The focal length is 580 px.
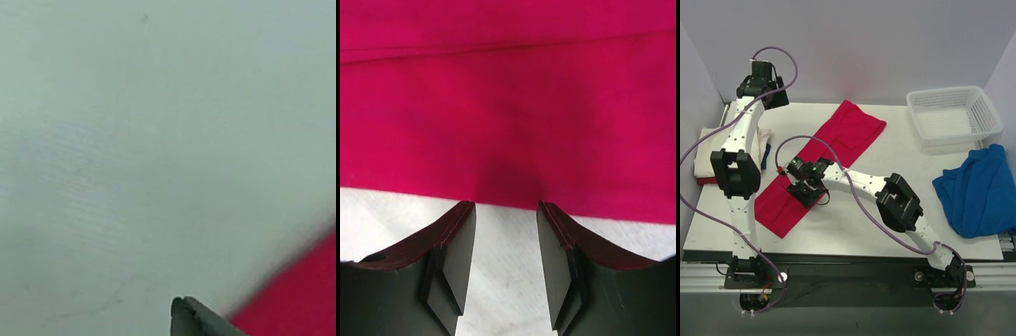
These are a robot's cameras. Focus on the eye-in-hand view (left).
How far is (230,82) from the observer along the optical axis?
0.354 metres

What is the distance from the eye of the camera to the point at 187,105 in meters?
0.346

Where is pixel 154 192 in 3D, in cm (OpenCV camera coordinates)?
(-0.8, 1.4, 33.8)

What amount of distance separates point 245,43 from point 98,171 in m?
0.113

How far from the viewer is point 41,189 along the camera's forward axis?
1.052 ft

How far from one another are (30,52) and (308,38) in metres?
0.163

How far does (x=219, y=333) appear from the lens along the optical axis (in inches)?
4.40

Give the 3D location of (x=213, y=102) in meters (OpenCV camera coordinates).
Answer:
(0.025, -0.037, 0.350)

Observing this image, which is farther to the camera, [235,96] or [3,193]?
[235,96]

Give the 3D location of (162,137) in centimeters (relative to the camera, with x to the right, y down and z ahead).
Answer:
(-0.4, -1.7, 34.1)

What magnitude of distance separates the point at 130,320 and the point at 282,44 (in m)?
0.183

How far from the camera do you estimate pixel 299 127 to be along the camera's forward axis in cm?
36.4

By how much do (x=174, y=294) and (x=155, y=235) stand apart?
0.119ft

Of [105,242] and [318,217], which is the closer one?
[105,242]

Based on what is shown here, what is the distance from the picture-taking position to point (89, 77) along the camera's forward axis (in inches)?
13.05

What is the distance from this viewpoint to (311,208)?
0.363 metres

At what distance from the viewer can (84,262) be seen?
0.325 metres

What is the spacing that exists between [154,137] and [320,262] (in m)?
0.122

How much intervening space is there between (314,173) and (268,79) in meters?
0.062

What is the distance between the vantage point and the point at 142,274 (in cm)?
33.3

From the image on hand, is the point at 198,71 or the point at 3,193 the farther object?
the point at 198,71
